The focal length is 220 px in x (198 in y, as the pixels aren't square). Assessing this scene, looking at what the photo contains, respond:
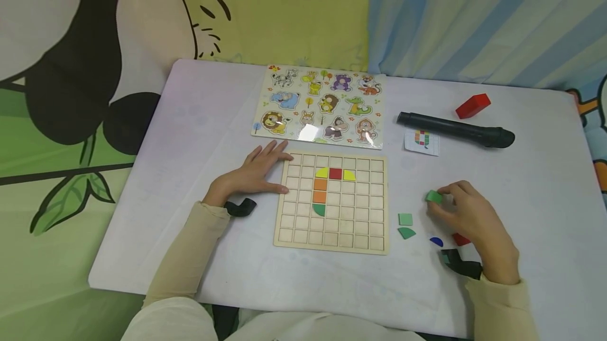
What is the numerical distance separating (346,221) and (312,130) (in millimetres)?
231

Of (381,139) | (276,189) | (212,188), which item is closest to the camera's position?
(212,188)

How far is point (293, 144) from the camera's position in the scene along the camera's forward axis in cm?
49.2

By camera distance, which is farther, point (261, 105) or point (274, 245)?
point (261, 105)

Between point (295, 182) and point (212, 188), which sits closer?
point (212, 188)

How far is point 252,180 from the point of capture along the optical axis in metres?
0.409

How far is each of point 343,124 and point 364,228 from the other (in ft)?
0.834

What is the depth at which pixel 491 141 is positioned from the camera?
0.463 meters

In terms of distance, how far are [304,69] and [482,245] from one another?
536mm

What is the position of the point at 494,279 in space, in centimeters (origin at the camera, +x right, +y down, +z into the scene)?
(27.7, 17.7, 32.7)

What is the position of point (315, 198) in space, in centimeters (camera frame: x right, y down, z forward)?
(2.1, 6.1, 45.3)

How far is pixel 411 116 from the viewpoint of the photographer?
0.489 meters

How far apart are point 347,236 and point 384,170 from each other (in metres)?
0.171

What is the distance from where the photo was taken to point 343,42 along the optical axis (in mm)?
475

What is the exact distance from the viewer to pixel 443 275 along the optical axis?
1.358 feet

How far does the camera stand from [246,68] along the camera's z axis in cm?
55.7

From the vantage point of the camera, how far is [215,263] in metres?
0.424

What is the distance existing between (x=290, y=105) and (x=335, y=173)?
8.19 inches

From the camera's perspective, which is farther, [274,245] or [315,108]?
[315,108]

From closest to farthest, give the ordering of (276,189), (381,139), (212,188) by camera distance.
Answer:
(212,188) → (276,189) → (381,139)

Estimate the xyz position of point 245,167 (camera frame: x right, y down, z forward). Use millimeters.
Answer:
(-118, -9, 437)

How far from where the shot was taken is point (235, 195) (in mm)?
441

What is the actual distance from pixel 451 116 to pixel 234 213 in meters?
0.541
